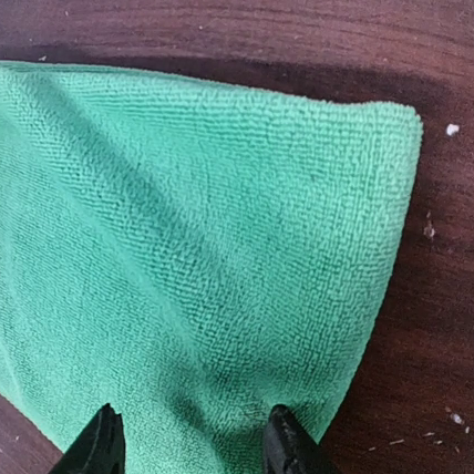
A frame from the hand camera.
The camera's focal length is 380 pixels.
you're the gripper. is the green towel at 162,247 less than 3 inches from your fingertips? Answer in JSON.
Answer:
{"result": true}
